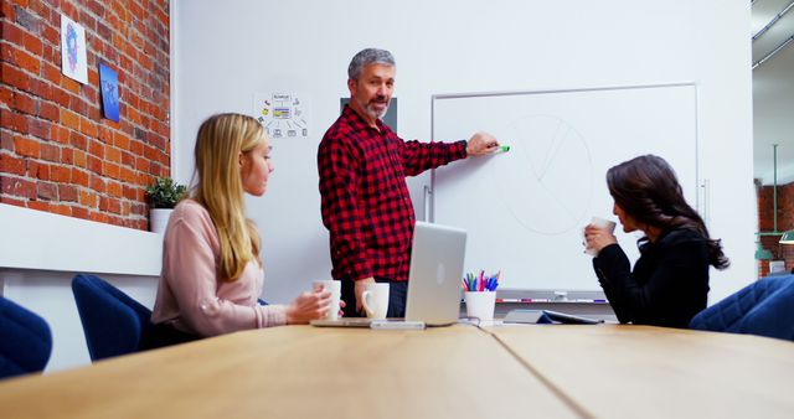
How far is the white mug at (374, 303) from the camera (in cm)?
208.8
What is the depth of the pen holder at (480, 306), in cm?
241.0
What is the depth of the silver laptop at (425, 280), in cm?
188.0
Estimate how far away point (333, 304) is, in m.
1.935
